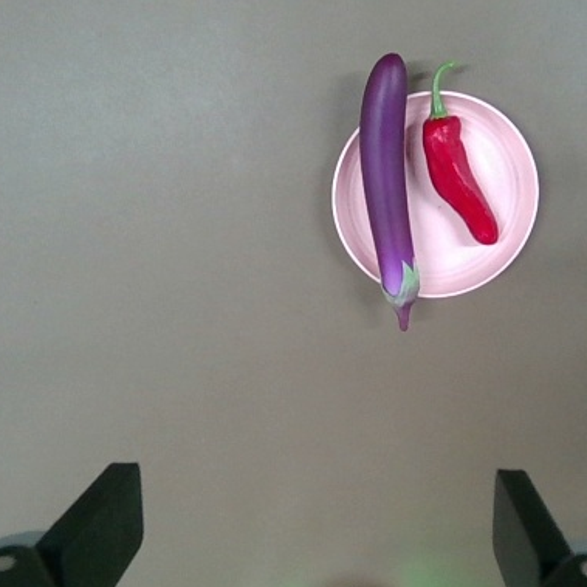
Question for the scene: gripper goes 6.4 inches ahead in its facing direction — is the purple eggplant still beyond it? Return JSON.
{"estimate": true}

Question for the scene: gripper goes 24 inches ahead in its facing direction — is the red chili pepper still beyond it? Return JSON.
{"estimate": false}

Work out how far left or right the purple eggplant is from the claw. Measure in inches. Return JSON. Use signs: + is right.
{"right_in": 1.4}

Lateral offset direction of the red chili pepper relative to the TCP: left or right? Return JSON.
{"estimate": "right"}

